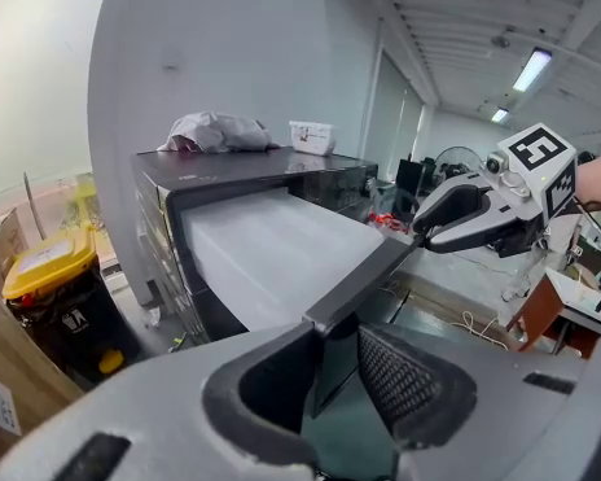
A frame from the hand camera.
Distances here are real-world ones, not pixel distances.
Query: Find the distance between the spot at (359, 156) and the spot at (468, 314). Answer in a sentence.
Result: The distance of the spot at (359, 156) from the spot at (468, 314) is about 202.1 centimeters.
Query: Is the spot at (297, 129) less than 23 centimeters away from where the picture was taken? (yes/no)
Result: No.
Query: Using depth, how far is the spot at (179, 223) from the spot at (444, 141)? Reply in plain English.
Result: Straight-line distance, the spot at (179, 223) to the spot at (444, 141): 575.2 centimeters.
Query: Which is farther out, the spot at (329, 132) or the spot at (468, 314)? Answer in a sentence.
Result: Between the spot at (468, 314) and the spot at (329, 132), the one that lies farther from the camera is the spot at (468, 314).
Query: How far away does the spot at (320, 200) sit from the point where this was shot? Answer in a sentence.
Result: Along the camera's viewing axis, the spot at (320, 200) is 36.8 centimeters out.
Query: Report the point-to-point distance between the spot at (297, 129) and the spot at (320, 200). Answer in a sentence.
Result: The real-world distance between the spot at (297, 129) and the spot at (320, 200) is approximately 35.3 centimeters.
